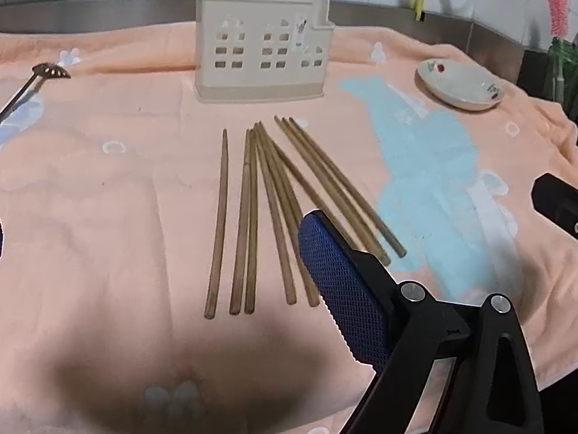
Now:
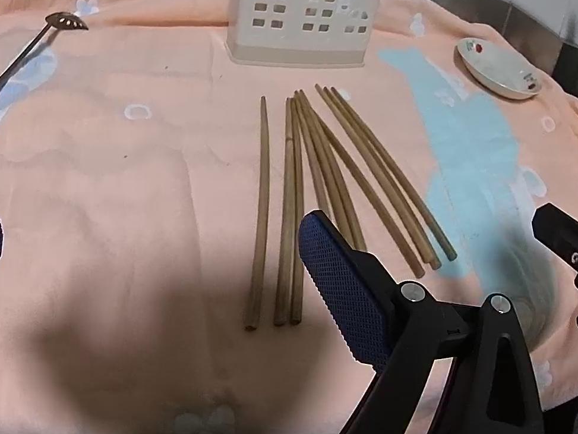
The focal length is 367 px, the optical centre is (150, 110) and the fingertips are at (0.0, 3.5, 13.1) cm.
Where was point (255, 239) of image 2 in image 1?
[213, 246]
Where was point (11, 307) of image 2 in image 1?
[6, 308]
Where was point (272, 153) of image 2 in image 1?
[231, 176]
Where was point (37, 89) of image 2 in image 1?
[26, 130]
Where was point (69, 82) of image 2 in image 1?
[54, 124]
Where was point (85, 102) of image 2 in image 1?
[69, 140]
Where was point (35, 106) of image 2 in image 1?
[25, 145]
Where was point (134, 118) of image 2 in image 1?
[111, 152]
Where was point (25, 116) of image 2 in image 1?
[17, 153]
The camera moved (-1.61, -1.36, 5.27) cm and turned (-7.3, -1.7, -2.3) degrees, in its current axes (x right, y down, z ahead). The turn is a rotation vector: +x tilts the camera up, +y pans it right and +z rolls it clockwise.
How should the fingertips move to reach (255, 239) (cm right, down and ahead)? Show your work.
Match in image 1: (213, 246)
Lens distortion: noticeable, but triangulation still works here
With the camera's turn undone = (213, 246) rotated by (7.3, 1.7, 2.3) degrees = (217, 198)
Shift in y = 198 − 239 = -41 px
Pixels from centre = 198 − 110 = 88 px
Depth = (focal length × move down − pixels from centre × move ahead) / shift = (367 × (-1.36) − 88 × 5.27) / (-41) = (-499.12 − 463.76) / (-41) = -962.88 / (-41) = 23.5 cm
Right of the camera ≈ 7.3 cm
Down from the camera ≈ 8.9 cm
Offset = (right, down, depth) − fingertips = (7.3, 8.9, 23.5) − (0.0, 3.5, 13.1) = (7.3, 5.4, 10.4) cm
Between the fingers? no
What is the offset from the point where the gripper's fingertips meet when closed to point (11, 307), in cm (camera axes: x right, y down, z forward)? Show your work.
Match in image 1: (6, 308)
Lens distortion: noticeable, but triangulation still works here
With the camera's turn undone = (6, 308) rotated by (7.3, 1.7, 2.3) degrees = (20, 244)
Shift in y = 244 − 307 = -63 px
Pixels from centre = 244 − 110 = 134 px
Depth = (focal length × move down − pixels from centre × move ahead) / shift = (367 × (-1.36) − 134 × 5.27) / (-63) = (-499.12 − 706.18) / (-63) = -1205.3 / (-63) = 19.1 cm
Right of the camera ≈ -8.5 cm
Down from the camera ≈ 12.2 cm
Offset = (right, down, depth) − fingertips = (-8.5, 12.2, 19.1) − (0.0, 3.5, 13.1) = (-8.5, 8.7, 6.0) cm
Between the fingers? no
